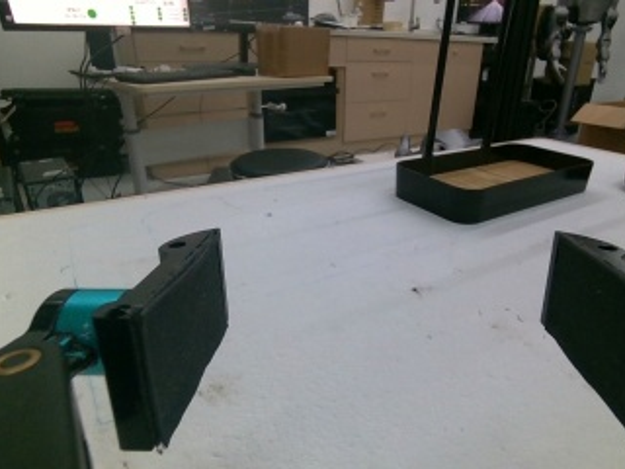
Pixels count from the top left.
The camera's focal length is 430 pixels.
How far is the spot at [245, 376] located from the spot at [235, 190]? (in metres) Reply in plain English.
Going straight from the spot at [245, 376] to the spot at [235, 190] covers 0.266 m.
Could you tell me how far apart the spot at [53, 176] and the spot at [383, 342] really are? (in metres) Reply in plain English.
In the real scene, the spot at [53, 176] and the spot at [383, 342] are separated by 1.395 m, point to point.
Tell me if the spot at [297, 417] is nearer to the camera than 0.095 m. (Y/N)
N
Distance of the spot at [458, 448] from the lens? (in metres) Reply in plain English.
The depth of the spot at [458, 448] is 0.147 m.
Which one is closer up, the spot at [235, 190] or the spot at [53, 176]? Reply in plain English.
In the depth comparison of the spot at [235, 190] and the spot at [53, 176], the closer one is the spot at [235, 190].
What is the true 3D distance from the spot at [458, 448] to the spot at [401, 51]? (in metres) Reply in plain English.
The actual distance between the spot at [458, 448] and the spot at [401, 51] is close to 2.505 m.
Can you tell if the spot at [401, 51] is more than 1 m away from the camera? (Y/N)
Y
Say the depth of the spot at [383, 342]. (in metres) Reply in plain English.
Along the camera's viewing axis, the spot at [383, 342] is 0.204 m out.
